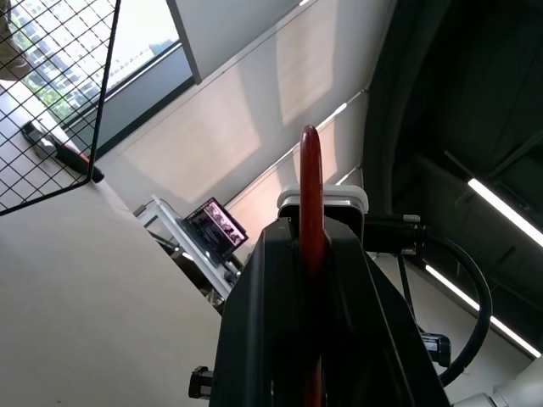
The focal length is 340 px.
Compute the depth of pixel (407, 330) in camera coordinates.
2.4 inches

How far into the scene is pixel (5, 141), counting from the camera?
14.1 inches

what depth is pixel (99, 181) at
24.4 inches

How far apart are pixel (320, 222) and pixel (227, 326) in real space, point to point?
1.1 inches

